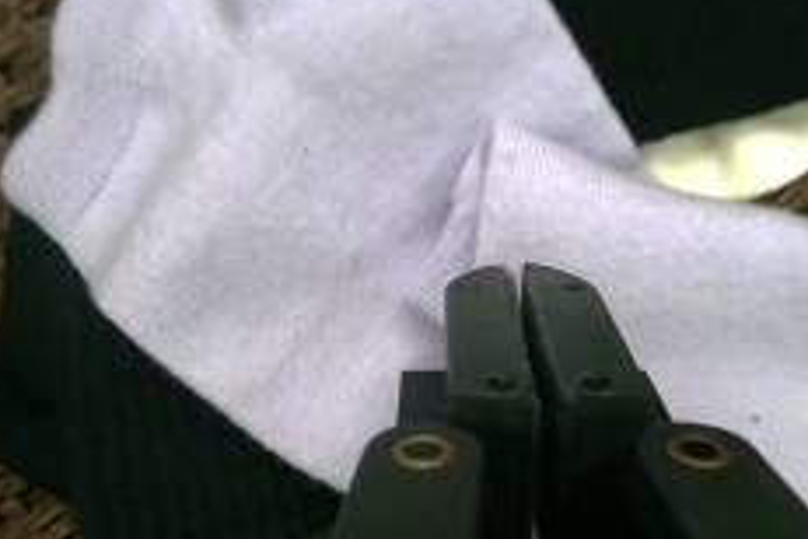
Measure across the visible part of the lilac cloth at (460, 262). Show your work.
Actual size ≈ 7.1 cm
Opposite edges: (304, 466), (596, 86)
Size in pixels = sqrt((596 - 304)^2 + (466 - 86)^2) = 479 px
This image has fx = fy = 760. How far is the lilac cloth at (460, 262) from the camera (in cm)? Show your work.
Distance = focal length * actual size / size in pixels = 760 * 7.1 / 479 = 11.3 cm
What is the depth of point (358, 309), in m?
0.103
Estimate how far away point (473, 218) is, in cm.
10.4
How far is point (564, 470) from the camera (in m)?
0.077
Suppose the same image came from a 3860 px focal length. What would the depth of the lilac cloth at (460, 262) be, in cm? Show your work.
Distance = focal length * actual size / size in pixels = 3860 * 7.1 / 479 = 57.2 cm
